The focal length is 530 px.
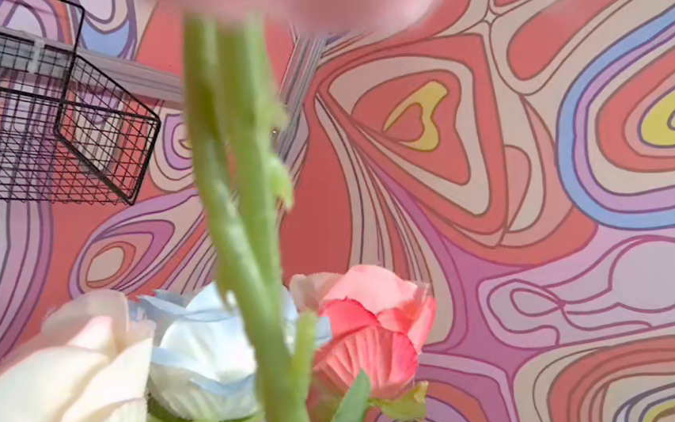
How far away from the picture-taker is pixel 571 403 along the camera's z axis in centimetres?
70.7

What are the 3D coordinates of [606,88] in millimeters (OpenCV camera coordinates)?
(324, -136, 688)

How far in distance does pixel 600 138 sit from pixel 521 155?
0.304 feet

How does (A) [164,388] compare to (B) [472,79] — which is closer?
(A) [164,388]

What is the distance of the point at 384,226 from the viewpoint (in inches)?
32.92

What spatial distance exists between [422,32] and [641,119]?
30.6 cm

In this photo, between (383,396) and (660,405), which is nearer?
(383,396)

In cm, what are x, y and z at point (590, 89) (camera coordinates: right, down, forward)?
(30.9, -13.7, 69.6)

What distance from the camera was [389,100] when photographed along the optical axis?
0.833 metres

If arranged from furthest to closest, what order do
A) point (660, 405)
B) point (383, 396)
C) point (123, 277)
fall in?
point (123, 277) > point (660, 405) > point (383, 396)

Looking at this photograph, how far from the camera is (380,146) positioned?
840 mm

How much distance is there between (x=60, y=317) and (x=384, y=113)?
710mm

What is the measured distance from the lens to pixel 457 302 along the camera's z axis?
77.9 cm

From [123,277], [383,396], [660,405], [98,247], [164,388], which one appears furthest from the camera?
[123,277]

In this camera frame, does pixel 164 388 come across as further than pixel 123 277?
No

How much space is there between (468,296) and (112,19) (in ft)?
1.889

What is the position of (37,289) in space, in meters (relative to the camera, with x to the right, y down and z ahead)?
(-0.404, 0.100, 0.678)

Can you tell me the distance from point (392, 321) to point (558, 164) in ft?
1.838

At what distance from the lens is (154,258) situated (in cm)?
83.6

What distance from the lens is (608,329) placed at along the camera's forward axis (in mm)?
688

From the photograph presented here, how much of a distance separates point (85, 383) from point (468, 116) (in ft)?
2.286

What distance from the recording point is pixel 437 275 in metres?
0.795

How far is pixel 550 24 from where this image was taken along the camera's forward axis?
0.720 m
